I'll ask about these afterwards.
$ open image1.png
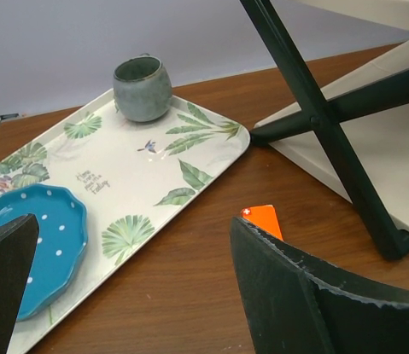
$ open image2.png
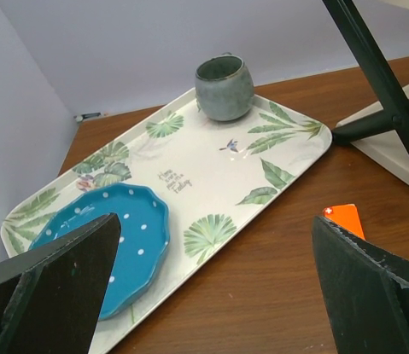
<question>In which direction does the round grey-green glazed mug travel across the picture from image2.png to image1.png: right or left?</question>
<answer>Left.</answer>
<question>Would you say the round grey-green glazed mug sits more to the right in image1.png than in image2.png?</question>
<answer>No.</answer>
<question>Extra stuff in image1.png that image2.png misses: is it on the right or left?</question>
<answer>Right.</answer>
